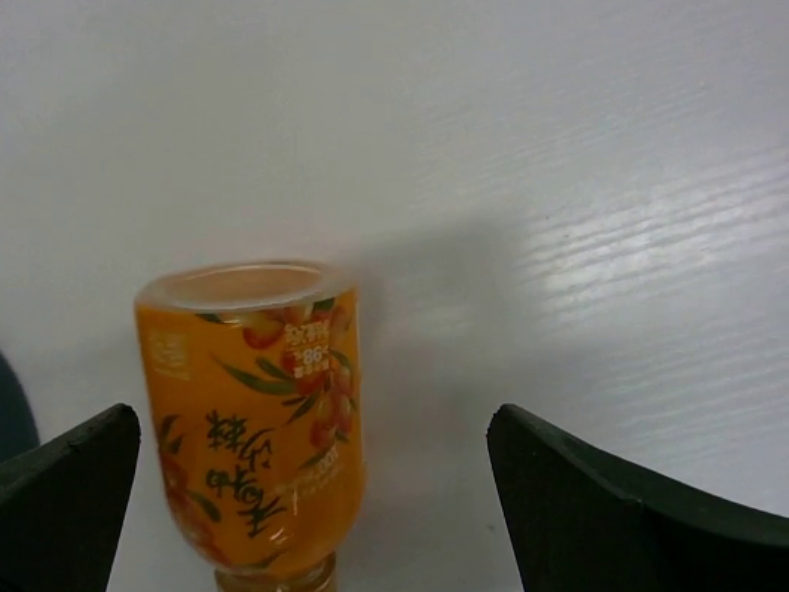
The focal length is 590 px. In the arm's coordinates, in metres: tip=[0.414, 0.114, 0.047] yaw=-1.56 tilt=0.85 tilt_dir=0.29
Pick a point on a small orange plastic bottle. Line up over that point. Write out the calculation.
Small orange plastic bottle: pixel (262, 414)
Spot straight below the gripper: (313, 416)
Gap right in the picture ≈ -0.010 m
Gap up in the picture ≈ 0.002 m
Picture right, in the arm's axes = (cos(yaw), sin(yaw)) = (cos(-1.56), sin(-1.56)) = (0.011, -1.000)
Picture up, in the arm's axes = (-sin(yaw), cos(yaw)) = (1.000, 0.011)
Move = gap right × picture right + gap up × picture up = -0.010 × (0.011, -1.000) + 0.002 × (1.000, 0.011) = (0.002, 0.010) m
New position = tip + move = (0.414, 0.114) + (0.002, 0.010) = (0.416, 0.124) m
Length of the move = √(0.002² + 0.010²) = 0.010 m
Already lined up (within 0.02 m)? 0.010 < 0.02, so yes
